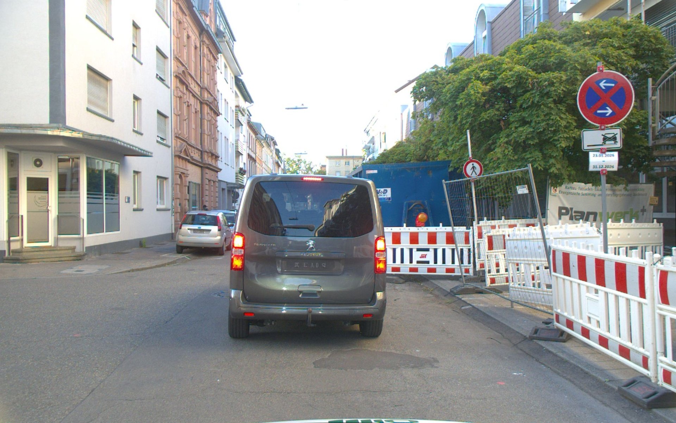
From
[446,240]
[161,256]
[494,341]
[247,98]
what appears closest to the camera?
[494,341]

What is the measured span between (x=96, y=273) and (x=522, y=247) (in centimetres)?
1073

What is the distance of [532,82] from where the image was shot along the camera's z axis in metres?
11.2

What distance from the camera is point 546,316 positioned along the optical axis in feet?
25.5

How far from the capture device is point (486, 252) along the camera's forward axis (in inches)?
405

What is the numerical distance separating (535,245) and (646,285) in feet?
11.1

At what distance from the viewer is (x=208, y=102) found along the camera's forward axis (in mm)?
35487

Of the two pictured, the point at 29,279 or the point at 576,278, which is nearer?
the point at 576,278

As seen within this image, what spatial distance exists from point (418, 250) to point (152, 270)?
23.0 ft

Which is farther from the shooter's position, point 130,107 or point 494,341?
point 130,107

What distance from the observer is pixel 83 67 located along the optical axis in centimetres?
1710

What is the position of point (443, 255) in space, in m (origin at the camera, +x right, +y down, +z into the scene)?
(2.45, 1.10, 13.98)

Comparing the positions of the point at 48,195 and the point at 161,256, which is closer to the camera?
the point at 48,195

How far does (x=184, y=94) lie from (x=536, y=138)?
22895 millimetres

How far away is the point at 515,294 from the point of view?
8606 millimetres

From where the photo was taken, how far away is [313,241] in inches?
242

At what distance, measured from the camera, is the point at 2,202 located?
50.8 feet

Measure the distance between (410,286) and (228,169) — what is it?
120 feet

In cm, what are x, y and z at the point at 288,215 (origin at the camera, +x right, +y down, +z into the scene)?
(-61, 8, 631)

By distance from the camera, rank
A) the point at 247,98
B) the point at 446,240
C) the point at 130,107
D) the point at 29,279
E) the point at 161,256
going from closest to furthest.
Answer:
1. the point at 446,240
2. the point at 29,279
3. the point at 161,256
4. the point at 130,107
5. the point at 247,98

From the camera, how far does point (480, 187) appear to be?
58.4 ft

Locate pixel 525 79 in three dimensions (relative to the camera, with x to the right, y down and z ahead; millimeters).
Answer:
(3655, -2444, 11391)

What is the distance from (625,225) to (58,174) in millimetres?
15318
